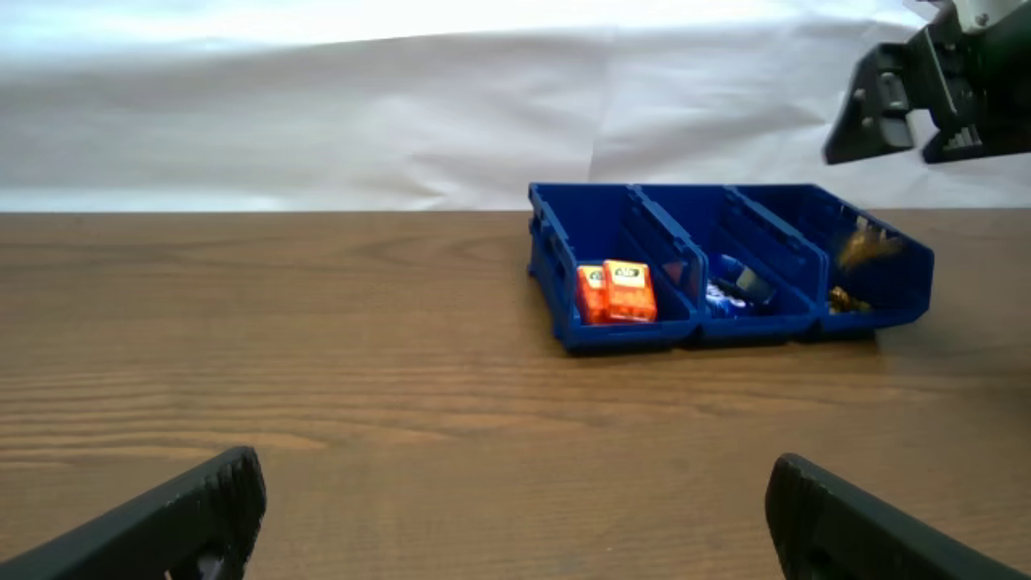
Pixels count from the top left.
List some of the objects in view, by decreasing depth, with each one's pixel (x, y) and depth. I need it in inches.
1. blue plastic bin: [717, 219]; 19.9 in
2. blue plastic bin: [571, 224]; 19.5 in
3. gold wrapped candy: [841, 302]; 18.1 in
4. blue plastic bin: [898, 289]; 16.7 in
5. orange snack box: [590, 285]; 15.9 in
6. orange snack box: [629, 289]; 15.6 in

